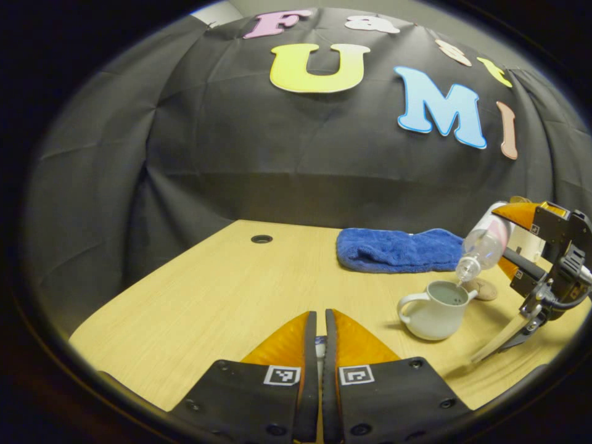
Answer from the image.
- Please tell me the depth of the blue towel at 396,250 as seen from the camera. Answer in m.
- From the lens, the blue towel at 396,250 is about 0.392 metres away.
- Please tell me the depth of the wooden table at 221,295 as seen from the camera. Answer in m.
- From the lens, the wooden table at 221,295 is about 0.277 metres away.
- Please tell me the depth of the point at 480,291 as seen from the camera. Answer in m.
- From the lens, the point at 480,291 is about 0.230 metres away.
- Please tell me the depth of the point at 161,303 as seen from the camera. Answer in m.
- From the lens, the point at 161,303 is about 0.231 metres away.
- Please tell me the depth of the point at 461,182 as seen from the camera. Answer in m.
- From the lens, the point at 461,182 is about 0.501 metres away.
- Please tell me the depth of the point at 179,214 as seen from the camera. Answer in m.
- From the lens, the point at 179,214 is about 0.626 metres away.
